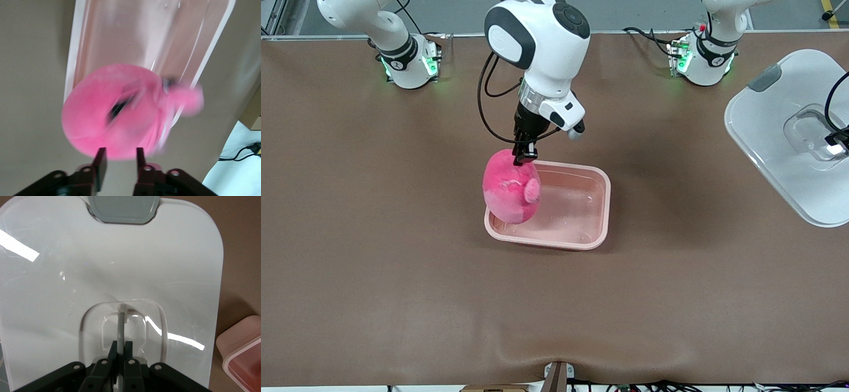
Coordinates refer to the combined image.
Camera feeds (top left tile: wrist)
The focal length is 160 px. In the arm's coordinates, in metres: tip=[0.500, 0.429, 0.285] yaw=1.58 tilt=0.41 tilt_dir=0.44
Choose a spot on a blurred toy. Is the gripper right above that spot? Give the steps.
Blurred toy: at (118, 114)
Spot straight below the gripper: (120, 151)
Offset right in the picture: about 0.003 m
Offset up in the picture: about 0.025 m
Picture right, in the arm's axes = (cos(yaw), sin(yaw)) = (cos(1.58), sin(1.58)) = (-0.009, 1.000)
Picture up, in the arm's axes = (-sin(yaw), cos(yaw)) = (-1.000, -0.009)
Move = offset right * picture right + offset up * picture up = 0.003 * (-0.009, 1.000) + 0.025 * (-1.000, -0.009) = (-0.025, 0.003) m
Goal = tip + move = (0.500, 0.429) + (-0.025, 0.003) = (0.475, 0.432) m
Length of the move = sqrt((-0.025)^2 + 0.003^2) = 0.025 m
Lined up (within 0.02 m)? 0.025 >= 0.02, so no
